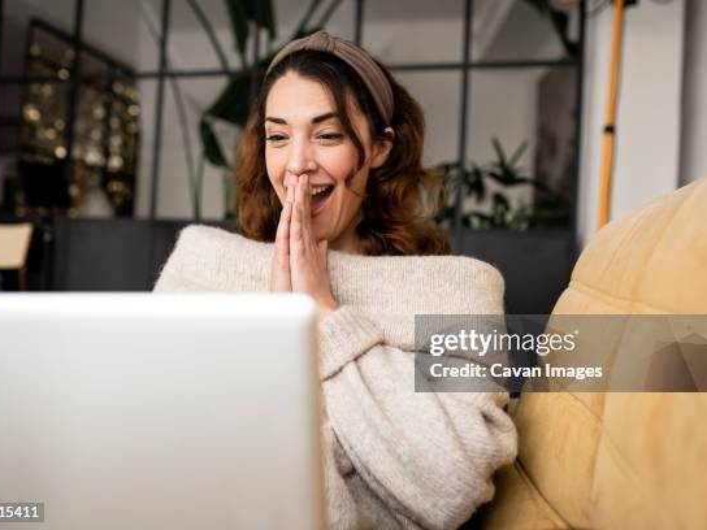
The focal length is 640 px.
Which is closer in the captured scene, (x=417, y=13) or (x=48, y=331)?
(x=48, y=331)

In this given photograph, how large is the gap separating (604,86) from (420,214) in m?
2.34

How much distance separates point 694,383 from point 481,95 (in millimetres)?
6314

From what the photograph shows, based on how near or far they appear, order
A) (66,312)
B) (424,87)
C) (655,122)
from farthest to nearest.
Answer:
(424,87)
(655,122)
(66,312)

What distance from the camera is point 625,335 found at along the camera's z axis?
0.66 meters

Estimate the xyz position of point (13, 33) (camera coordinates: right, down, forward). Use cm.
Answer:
(-349, -238, 650)

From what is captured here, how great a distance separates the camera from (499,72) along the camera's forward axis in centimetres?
649

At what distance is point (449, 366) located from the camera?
877 millimetres

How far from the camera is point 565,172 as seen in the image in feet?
18.3

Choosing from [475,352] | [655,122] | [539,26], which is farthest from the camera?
[539,26]

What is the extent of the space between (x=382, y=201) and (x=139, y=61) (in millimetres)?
6242

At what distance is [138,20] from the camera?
6.50m

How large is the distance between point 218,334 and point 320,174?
0.73 meters

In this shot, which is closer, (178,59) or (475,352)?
(475,352)

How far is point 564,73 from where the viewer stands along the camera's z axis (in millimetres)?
5699

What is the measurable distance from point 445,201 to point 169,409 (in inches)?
123

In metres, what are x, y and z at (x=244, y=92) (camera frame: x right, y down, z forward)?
(-0.69, -1.09, 4.04)

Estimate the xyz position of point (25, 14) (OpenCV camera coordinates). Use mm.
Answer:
(-3212, -2448, 6198)

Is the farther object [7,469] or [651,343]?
[651,343]

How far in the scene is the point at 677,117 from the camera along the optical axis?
3075mm

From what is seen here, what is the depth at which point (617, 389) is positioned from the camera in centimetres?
63

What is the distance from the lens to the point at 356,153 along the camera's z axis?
3.68 ft

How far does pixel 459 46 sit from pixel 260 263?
5.92 m
